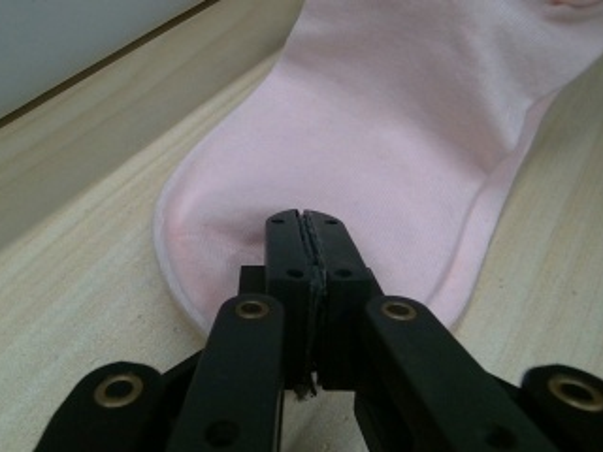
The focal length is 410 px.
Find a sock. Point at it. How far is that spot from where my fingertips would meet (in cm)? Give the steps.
Where the fingertips would meet: pixel (300, 253), depth ≈ 11.4 cm
Sock: pixel (377, 136), depth ≈ 13.1 cm
Ahead = object depth − fingertip depth = 13.1 − 11.4 = 1.7 cm
Right of the fingertips ≈ 2.6 cm
Down from the fingertips ≈ -3.6 cm
Total distance = √(ahead² + right² + down²) = √(1.7² + 2.6² + (-3.6)²) = 4.8 cm
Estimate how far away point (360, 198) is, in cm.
11.4
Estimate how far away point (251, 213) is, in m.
0.106
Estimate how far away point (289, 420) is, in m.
0.097
